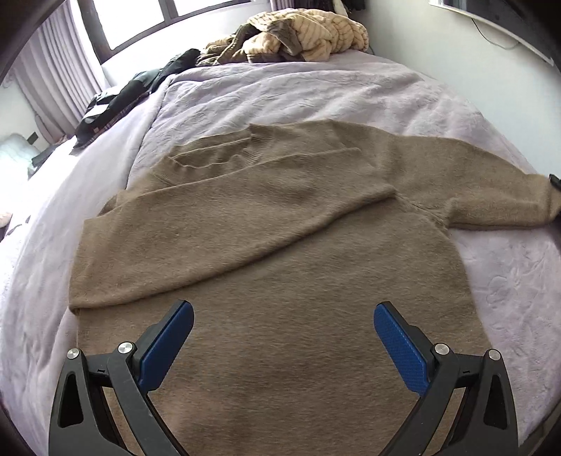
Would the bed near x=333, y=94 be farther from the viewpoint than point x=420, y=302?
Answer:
yep
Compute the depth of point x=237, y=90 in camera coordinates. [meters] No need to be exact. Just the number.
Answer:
0.34
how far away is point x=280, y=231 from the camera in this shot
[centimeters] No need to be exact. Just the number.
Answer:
19
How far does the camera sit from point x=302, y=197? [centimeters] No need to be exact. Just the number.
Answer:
21
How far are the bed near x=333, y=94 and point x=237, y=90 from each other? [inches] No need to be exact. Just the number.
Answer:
7
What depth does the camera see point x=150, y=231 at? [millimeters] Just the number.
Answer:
207
